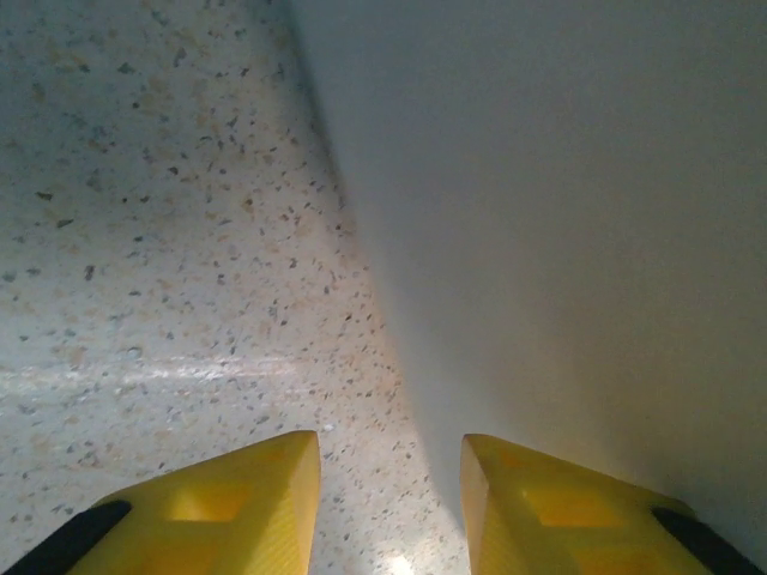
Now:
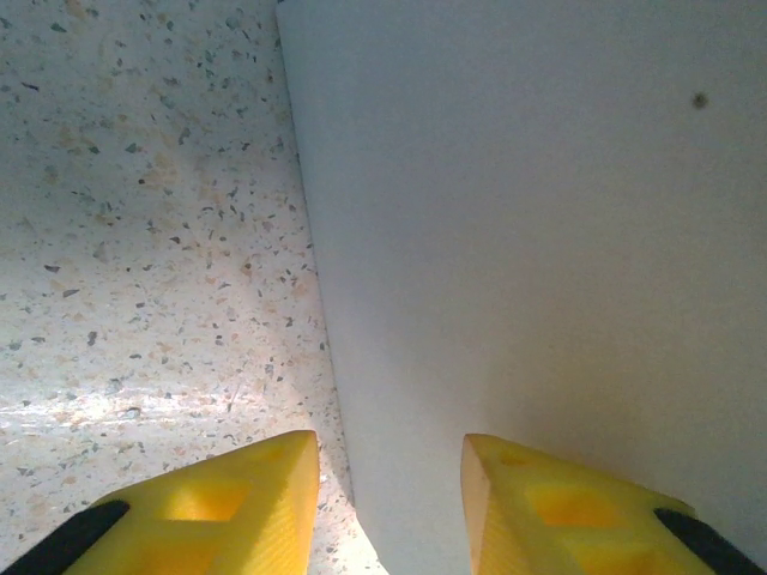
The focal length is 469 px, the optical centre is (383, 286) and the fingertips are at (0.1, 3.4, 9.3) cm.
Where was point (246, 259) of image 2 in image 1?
[247, 194]
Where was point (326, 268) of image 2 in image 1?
[332, 206]
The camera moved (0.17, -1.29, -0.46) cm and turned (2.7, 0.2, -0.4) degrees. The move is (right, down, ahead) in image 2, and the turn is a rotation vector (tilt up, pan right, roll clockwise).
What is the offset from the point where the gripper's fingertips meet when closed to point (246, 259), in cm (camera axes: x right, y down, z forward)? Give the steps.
Same point in image 1: (247, 194)
Lens distortion: small
Without the rotation = (247, 194) rotated by (-2.7, -0.2, 0.4) degrees = (247, 216)
Parallax in y = 216 - 259 = -43 px
Pixels from centre = 216 - 286 = -70 px
Depth = (focal length · move down - pixels from centre · move ahead) / parallax = (469 · (-1.29) - (-70) · (-0.46)) / (-43) = (-605.01 - 32.2) / (-43) = -637.21 / (-43) = 14.8 cm
Right of the camera = (x - centre x) · depth / focal length = (246 - 383) · 14.8 / 469 = -4.3 cm
Down from the camera = (y - centre y) · depth / focal length = (259 - 286) · 14.8 / 469 = -0.9 cm
From the fingertips = (right, down, depth) - fingertips = (-4.3, -0.9, 14.8) - (0.1, 3.4, 9.3) = (-4.4, -4.3, 5.5) cm
Is that point where the fingertips would close? no
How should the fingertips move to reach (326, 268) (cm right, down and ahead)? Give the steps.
Same point in image 1: (332, 206)
Lens distortion: small
Without the rotation = (332, 206) rotated by (-2.7, -0.2, 0.4) degrees = (331, 228)
Parallax in y = 228 - 268 = -40 px
Pixels from centre = 228 - 286 = -58 px
Depth = (focal length · move down - pixels from centre · move ahead) / parallax = (469 · (-1.29) - (-58) · (-0.46)) / (-40) = (-605.01 - 26.68) / (-40) = -631.69 / (-40) = 15.8 cm
Right of the camera = (x - centre x) · depth / focal length = (326 - 383) · 15.8 / 469 = -1.9 cm
Down from the camera = (y - centre y) · depth / focal length = (268 - 286) · 15.8 / 469 = -0.6 cm
From the fingertips = (right, down, depth) - fingertips = (-1.9, -0.6, 15.8) - (0.1, 3.4, 9.3) = (-2.0, -4.0, 6.5) cm
Is that point where the fingertips would close? no
